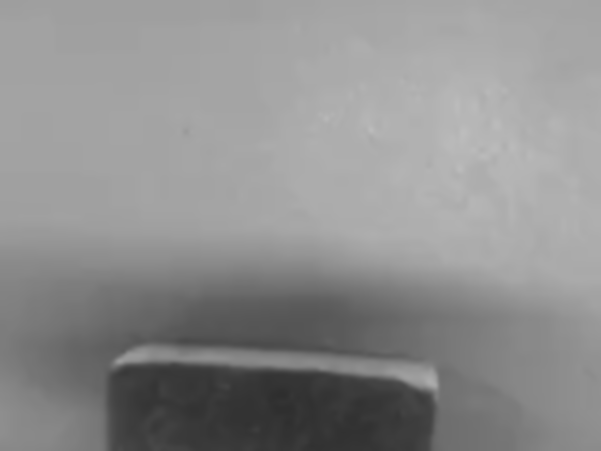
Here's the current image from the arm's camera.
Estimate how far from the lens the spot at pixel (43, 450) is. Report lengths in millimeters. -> 170 millimetres
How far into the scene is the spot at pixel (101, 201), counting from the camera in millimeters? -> 169 millimetres
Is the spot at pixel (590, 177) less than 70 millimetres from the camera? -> No
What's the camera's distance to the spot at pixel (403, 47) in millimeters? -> 163 millimetres
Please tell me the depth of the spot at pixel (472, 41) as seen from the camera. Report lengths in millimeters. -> 162 millimetres
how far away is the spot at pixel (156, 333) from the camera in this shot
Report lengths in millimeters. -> 167 millimetres
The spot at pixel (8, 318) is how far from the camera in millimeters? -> 171 millimetres
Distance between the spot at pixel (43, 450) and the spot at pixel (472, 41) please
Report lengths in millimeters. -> 138 millimetres
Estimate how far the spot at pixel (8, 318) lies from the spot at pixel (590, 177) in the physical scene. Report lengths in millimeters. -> 138 millimetres
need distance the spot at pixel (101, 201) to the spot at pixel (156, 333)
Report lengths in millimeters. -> 33 millimetres
